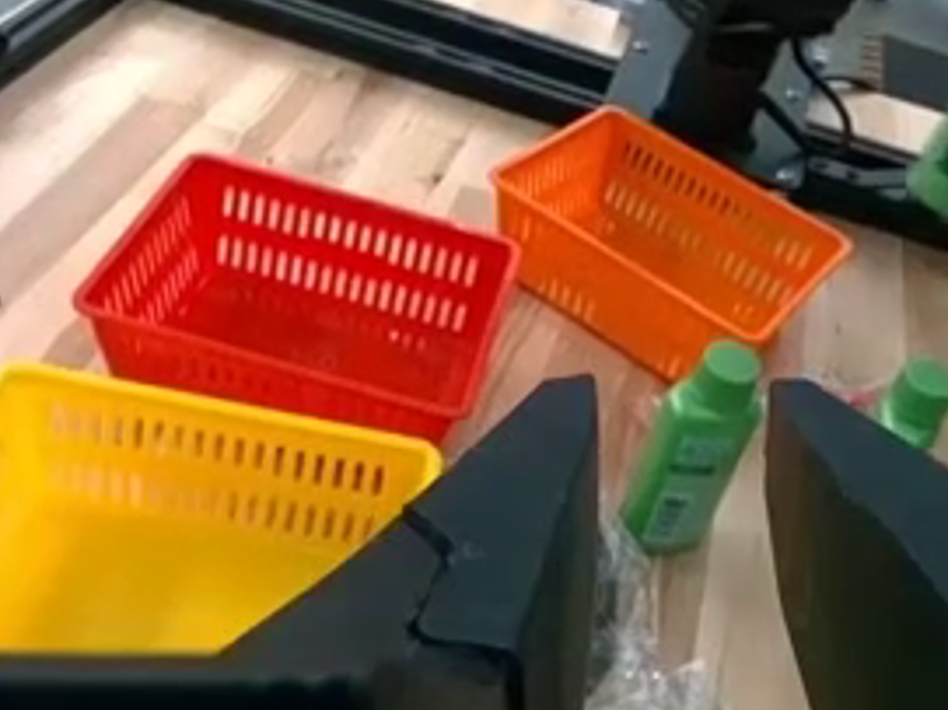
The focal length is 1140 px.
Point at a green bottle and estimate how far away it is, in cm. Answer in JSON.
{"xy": [704, 417], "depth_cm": 41.5}
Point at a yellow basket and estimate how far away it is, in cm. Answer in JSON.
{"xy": [131, 515], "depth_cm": 40.4}
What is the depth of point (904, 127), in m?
0.782
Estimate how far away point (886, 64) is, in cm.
289.2
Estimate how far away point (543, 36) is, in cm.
75.0
